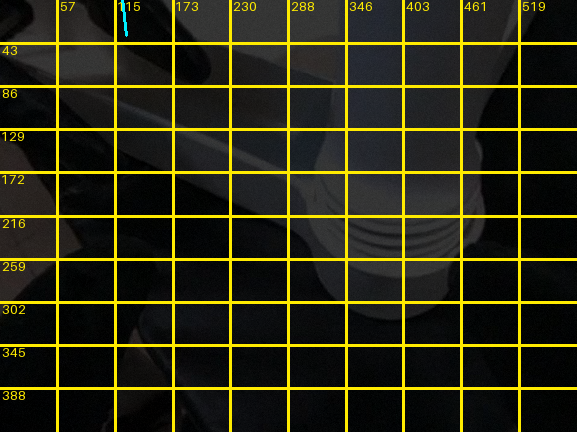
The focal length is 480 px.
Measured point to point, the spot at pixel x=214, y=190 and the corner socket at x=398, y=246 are 3.7 in apart.
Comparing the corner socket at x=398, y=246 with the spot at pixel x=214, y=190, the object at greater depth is the spot at pixel x=214, y=190.
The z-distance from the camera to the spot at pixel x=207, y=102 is 9.7 in.
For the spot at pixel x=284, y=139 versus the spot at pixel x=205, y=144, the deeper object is the spot at pixel x=284, y=139.
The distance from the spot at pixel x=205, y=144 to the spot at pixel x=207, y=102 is 2.8 in.
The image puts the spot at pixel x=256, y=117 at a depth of 9.4 in.
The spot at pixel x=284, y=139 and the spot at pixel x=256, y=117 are 0.8 in apart.
